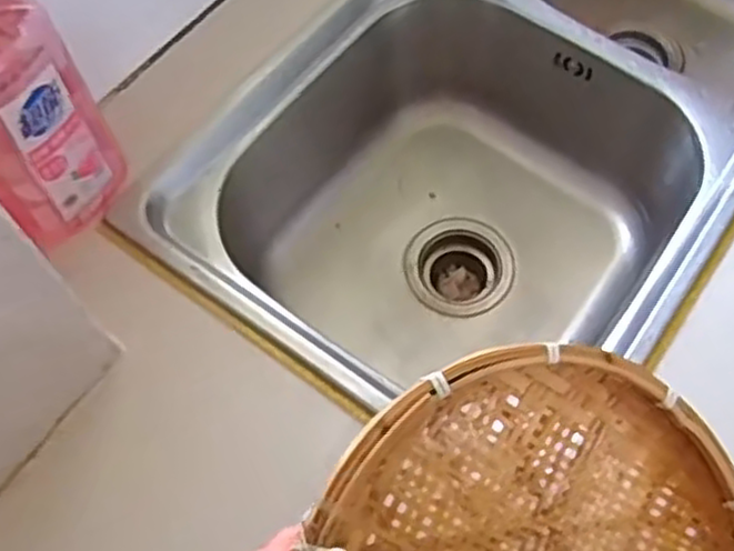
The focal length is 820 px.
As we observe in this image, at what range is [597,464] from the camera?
1.599 feet

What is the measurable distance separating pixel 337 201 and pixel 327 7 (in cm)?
20.3

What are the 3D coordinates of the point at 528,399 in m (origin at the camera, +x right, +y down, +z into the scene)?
(0.094, 0.071, 0.465)

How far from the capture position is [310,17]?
74.6cm

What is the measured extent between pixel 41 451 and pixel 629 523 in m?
0.386

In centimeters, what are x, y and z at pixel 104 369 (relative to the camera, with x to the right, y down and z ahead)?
(-18.0, 6.5, 58.8)

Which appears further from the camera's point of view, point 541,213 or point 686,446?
point 541,213

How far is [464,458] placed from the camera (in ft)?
1.493

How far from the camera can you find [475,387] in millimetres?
447

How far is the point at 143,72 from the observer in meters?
0.713

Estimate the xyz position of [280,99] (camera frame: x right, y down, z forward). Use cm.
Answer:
(-7.3, -15.3, 71.7)

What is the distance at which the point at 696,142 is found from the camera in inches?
27.46

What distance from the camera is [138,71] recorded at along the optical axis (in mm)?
716

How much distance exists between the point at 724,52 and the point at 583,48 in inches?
10.76

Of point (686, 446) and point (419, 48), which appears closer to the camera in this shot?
point (686, 446)

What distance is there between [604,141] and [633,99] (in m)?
0.071

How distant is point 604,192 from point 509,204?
0.101m

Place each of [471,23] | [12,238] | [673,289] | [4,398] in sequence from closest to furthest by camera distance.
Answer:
1. [12,238]
2. [4,398]
3. [673,289]
4. [471,23]

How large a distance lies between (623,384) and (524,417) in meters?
0.064

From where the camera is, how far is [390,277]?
892 mm

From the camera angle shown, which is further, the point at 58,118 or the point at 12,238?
the point at 58,118

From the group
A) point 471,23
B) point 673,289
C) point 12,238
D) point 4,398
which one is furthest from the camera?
point 471,23

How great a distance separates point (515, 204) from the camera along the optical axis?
0.859 metres
